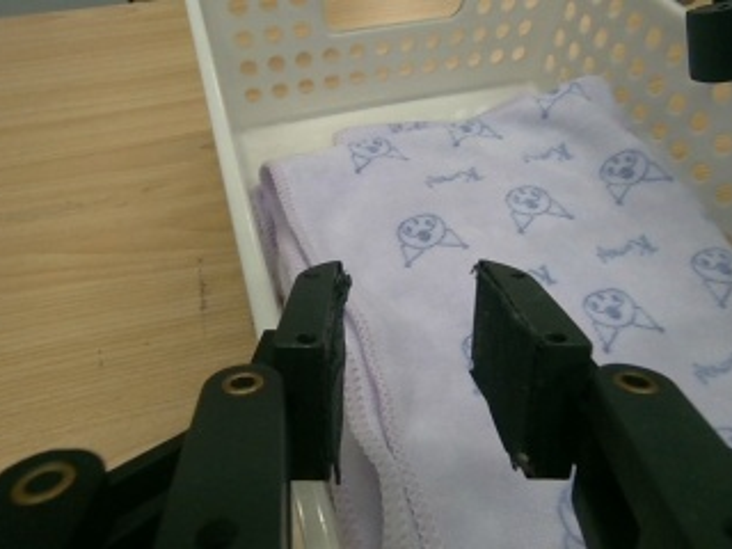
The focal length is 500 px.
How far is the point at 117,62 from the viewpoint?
31.8 centimetres

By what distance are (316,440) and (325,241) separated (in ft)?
0.429

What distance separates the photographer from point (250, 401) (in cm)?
6.6

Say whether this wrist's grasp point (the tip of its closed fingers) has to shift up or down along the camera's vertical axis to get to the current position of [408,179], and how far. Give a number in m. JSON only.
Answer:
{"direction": "up", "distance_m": 0.051}

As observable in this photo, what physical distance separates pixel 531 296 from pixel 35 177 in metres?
0.269

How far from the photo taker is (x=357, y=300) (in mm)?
182

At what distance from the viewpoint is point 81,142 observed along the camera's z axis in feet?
0.895

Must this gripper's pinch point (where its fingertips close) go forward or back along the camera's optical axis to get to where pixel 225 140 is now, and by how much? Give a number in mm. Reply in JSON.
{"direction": "forward", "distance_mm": 41}

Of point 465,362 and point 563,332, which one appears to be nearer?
point 563,332

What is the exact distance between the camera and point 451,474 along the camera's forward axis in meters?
0.156

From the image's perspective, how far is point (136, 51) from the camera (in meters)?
0.327

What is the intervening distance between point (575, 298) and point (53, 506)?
0.190 metres

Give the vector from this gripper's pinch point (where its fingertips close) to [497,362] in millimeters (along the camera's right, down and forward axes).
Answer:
(16, 8, -24)

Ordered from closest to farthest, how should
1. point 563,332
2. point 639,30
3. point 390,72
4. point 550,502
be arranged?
point 563,332, point 550,502, point 639,30, point 390,72

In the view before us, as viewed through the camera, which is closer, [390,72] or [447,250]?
[447,250]

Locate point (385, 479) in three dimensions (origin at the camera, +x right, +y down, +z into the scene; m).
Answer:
(0.005, 0.052, 0.125)

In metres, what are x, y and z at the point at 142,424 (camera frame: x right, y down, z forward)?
(-0.083, 0.056, 0.183)

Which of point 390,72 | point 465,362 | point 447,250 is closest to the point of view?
point 465,362

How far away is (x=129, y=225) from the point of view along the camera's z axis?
0.784 feet

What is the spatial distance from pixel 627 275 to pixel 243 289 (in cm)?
16.3

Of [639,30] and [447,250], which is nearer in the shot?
[447,250]

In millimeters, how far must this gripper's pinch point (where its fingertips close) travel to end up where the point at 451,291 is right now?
86

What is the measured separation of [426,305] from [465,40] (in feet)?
0.582

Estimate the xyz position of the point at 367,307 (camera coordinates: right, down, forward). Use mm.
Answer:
(0, 12, 183)

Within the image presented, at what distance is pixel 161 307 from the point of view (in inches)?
8.37

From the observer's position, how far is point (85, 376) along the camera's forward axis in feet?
0.634

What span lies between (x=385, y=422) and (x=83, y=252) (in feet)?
0.555
